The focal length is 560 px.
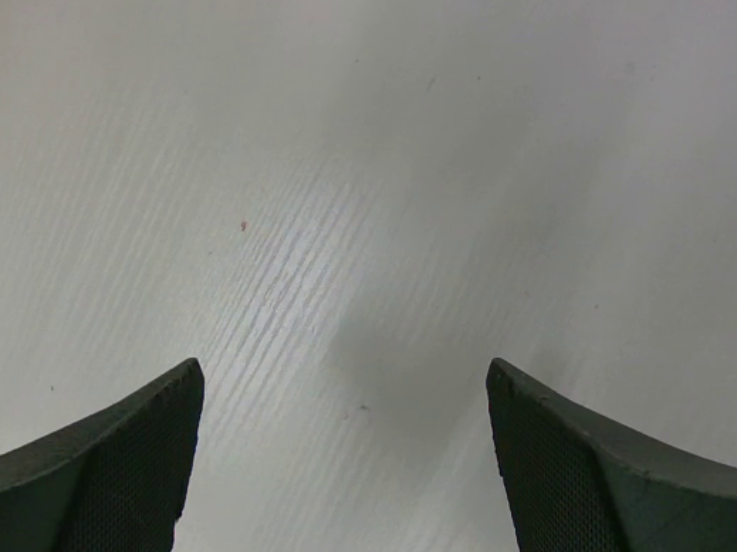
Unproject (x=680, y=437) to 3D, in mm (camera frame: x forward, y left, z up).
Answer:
(186, -105, -54)

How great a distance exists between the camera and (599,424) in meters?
0.10

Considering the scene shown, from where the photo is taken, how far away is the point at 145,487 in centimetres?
10.4

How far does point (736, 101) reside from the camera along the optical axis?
0.19 m

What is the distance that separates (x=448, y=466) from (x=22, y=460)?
0.490 feet

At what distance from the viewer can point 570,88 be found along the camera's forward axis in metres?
0.19

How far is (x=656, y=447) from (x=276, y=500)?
0.16m

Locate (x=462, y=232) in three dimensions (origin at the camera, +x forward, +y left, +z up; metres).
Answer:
(0.200, -0.033, 0.016)

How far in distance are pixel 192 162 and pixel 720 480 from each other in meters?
0.20

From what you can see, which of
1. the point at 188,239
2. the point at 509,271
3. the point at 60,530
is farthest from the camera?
the point at 188,239

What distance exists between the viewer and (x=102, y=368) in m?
0.22

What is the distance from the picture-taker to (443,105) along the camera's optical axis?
201 millimetres

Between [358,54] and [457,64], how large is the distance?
0.04 meters

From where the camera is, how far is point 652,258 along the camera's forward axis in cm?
18.9

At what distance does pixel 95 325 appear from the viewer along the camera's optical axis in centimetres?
22.4

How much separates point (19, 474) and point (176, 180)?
0.528 ft

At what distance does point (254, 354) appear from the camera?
21.2 centimetres

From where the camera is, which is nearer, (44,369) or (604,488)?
(604,488)

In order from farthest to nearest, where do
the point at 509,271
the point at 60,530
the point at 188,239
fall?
the point at 188,239 > the point at 509,271 > the point at 60,530

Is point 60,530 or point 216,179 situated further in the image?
point 216,179

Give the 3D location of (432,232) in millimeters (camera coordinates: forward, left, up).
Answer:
(202, -23, 16)

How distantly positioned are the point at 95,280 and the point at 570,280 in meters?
0.18

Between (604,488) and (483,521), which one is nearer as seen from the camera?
(604,488)
